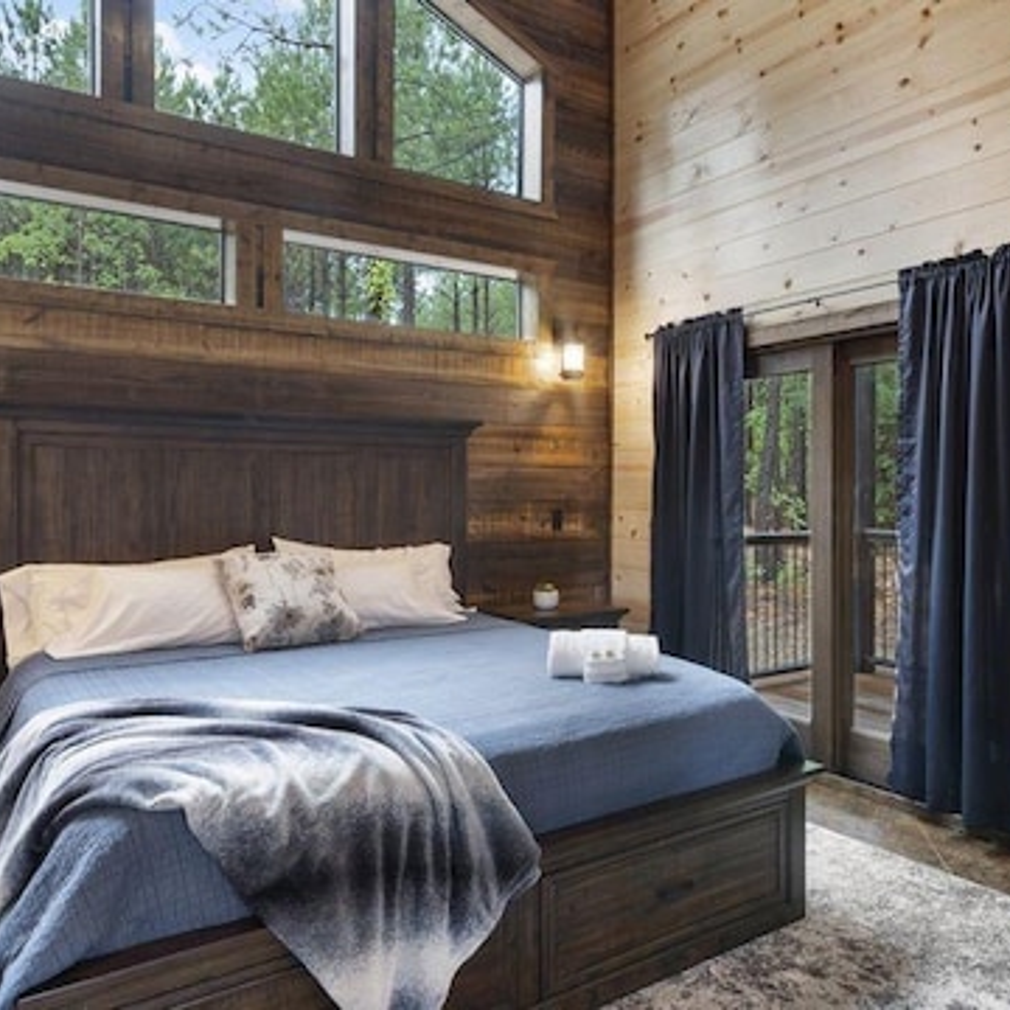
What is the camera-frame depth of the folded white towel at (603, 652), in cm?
283.2
